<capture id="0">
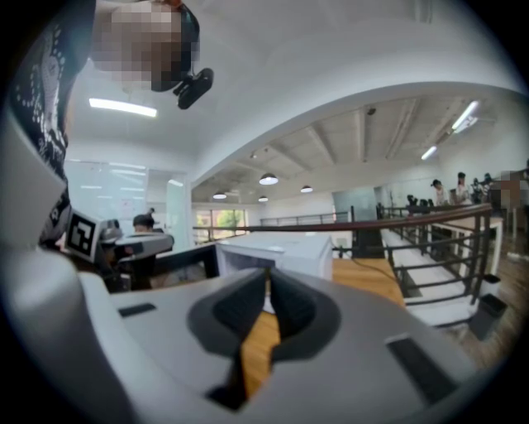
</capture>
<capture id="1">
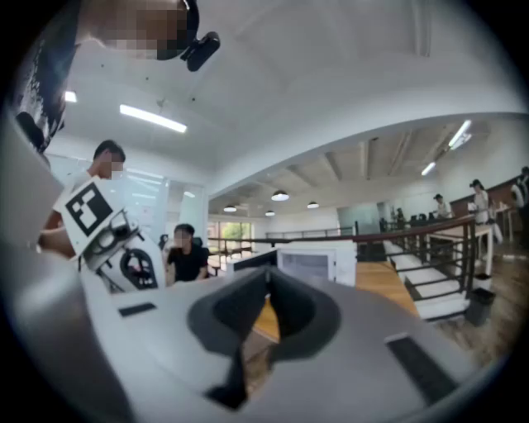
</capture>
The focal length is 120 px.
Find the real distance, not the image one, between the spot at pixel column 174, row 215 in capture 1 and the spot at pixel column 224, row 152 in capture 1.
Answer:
2.07 m
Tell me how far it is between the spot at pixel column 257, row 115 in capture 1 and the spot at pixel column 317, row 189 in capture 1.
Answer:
4.41 m
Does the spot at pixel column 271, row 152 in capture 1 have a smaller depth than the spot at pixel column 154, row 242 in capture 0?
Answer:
No
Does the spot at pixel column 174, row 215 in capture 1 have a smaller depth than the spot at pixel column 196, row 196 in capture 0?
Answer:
Yes
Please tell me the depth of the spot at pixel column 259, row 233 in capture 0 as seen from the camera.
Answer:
0.63 m
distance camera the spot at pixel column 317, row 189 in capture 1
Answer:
5.71 m
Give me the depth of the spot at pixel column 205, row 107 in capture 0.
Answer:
2.17 m
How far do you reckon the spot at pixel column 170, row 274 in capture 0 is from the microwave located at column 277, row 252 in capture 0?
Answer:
0.36 m
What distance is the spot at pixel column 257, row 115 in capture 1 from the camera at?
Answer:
2.42 m
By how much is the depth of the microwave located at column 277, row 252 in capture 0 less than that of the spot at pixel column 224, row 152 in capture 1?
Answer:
2.76 m
